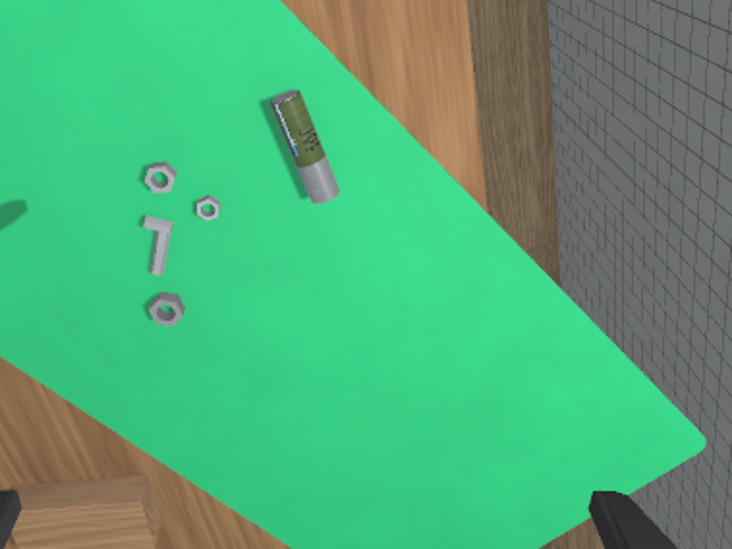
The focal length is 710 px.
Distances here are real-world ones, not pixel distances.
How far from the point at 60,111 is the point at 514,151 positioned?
1.144 m

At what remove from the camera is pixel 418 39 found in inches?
15.38

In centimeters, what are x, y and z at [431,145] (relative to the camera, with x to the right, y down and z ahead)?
(3.8, -7.6, 42.3)

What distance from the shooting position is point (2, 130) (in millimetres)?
397

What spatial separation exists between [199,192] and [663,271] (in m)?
0.767

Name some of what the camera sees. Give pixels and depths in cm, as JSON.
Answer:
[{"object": "battery", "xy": [306, 145], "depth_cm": 39.7}, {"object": "block", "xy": [85, 517], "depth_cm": 52.4}, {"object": "nut", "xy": [205, 213], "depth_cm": 43.0}, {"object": "hex key", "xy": [159, 242], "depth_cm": 43.3}]

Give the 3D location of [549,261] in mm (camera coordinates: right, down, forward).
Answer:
(393, -28, 1565)

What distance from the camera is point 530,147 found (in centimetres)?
142.5

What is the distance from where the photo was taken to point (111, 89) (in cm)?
39.0

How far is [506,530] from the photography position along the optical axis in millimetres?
598

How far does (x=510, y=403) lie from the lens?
52.8cm

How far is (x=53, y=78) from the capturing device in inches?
15.13

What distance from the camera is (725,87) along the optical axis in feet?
2.436
